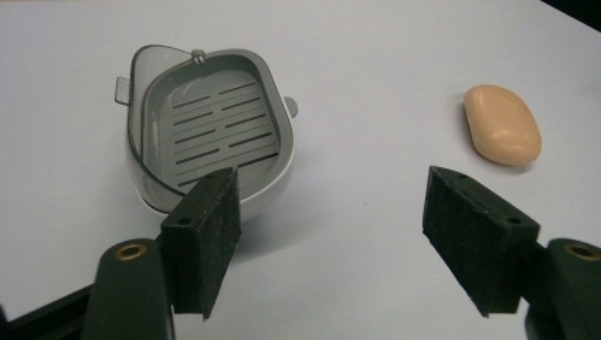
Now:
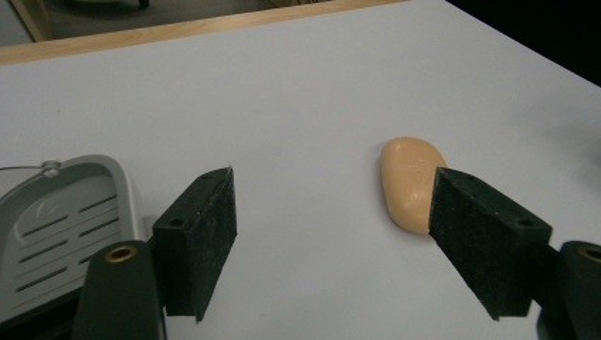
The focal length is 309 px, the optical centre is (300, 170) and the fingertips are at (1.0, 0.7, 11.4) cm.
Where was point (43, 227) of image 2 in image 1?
[189, 102]
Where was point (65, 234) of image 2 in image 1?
[210, 108]
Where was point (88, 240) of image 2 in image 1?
[230, 112]
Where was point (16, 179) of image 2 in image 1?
[172, 60]
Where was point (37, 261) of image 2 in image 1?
[188, 125]
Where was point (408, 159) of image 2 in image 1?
[493, 100]
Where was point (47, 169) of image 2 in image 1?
[196, 56]
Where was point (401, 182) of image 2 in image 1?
[487, 117]
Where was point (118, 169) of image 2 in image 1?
[262, 62]
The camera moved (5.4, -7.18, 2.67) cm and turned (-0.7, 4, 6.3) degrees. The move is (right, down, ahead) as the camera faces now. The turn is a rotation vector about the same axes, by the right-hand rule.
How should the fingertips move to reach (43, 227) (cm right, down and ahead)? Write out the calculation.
In image 1: (189, 102)
Lens distortion: small
With the camera's turn undone = (189, 102) rotated by (0.7, -4, -6.3) degrees = (156, 110)
Disparity in y = 110 - 227 = -117 px
Pixels from centre = 110 - 170 = -60 px
Depth = (focal length · move down - pixels from centre · move ahead) / disparity = (309 · (-7.18) - (-60) · 2.67) / (-117) = (-2218.62 - (-160.2)) / (-117) = -2058.42 / (-117) = 17.6 cm
Right of the camera ≈ -14.9 cm
Down from the camera ≈ 3.3 cm
Offset = (right, down, depth) - fingertips = (-14.9, 3.3, 17.6) - (1.0, 0.7, 11.4) = (-15.9, 2.6, 6.2) cm
Between the fingers? no
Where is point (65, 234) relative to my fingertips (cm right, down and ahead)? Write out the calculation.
In image 1: (210, 108)
Lens distortion: small
With the camera's turn undone = (210, 108) rotated by (0.7, -4, -6.3) degrees = (179, 114)
Disparity in y = 114 - 234 = -120 px
Pixels from centre = 114 - 170 = -56 px
Depth = (focal length · move down - pixels from centre · move ahead) / disparity = (309 · (-7.18) - (-56) · 2.67) / (-120) = (-2218.62 - (-149.52)) / (-120) = -2069.1 / (-120) = 17.2 cm
Right of the camera = (x - centre x) · depth / focal length = (65 - 300) · 17.2 / 309 = -13.1 cm
Down from the camera = (y - centre y) · depth / focal length = (234 - 170) · 17.2 / 309 = 3.6 cm
Offset = (right, down, depth) - fingertips = (-13.1, 3.6, 17.2) - (1.0, 0.7, 11.4) = (-14.1, 2.9, 5.8) cm
Between the fingers? no
